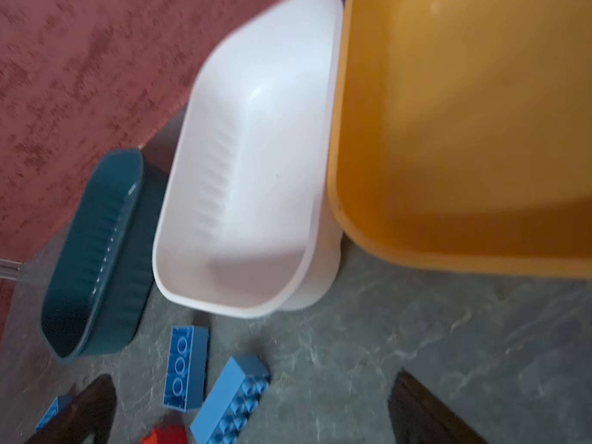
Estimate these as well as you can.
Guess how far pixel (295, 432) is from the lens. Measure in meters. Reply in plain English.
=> In camera coordinates, pixel (295, 432) has a depth of 0.204 m.
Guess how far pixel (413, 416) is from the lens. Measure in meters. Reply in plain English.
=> In camera coordinates, pixel (413, 416) has a depth of 0.085 m.
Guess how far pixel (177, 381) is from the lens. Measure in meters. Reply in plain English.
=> In camera coordinates, pixel (177, 381) has a depth of 0.246 m.
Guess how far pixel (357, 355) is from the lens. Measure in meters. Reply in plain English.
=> In camera coordinates, pixel (357, 355) has a depth of 0.201 m.
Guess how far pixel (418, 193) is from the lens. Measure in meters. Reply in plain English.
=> In camera coordinates, pixel (418, 193) has a depth of 0.207 m.
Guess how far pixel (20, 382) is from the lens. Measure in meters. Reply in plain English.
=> In camera coordinates, pixel (20, 382) has a depth of 0.457 m.
